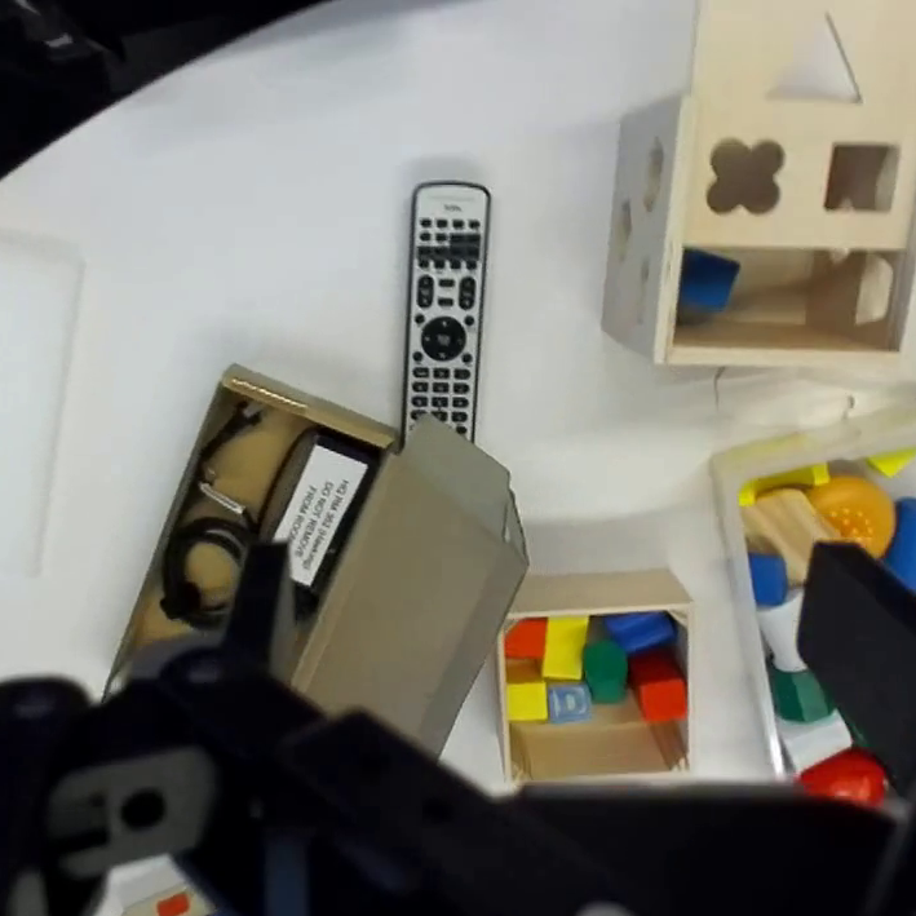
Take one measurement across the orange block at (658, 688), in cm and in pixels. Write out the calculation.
True size ≈ 4.7 cm
Opposite edges: (646, 652), (669, 720)
Apparent size = sqrt((669 - 646)^2 + (720 - 652)^2) = 72 px
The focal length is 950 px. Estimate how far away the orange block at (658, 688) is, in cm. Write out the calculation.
Distance from the camera = focal length * true size / apparent size = 950 * 4.7 / 72 = 62.0 cm
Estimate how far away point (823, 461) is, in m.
0.61
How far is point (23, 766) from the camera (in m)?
0.10
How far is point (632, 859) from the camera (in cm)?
8.7
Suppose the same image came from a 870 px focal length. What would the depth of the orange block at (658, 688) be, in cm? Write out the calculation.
Distance from the camera = focal length * true size / apparent size = 870 * 4.7 / 72 = 56.8 cm
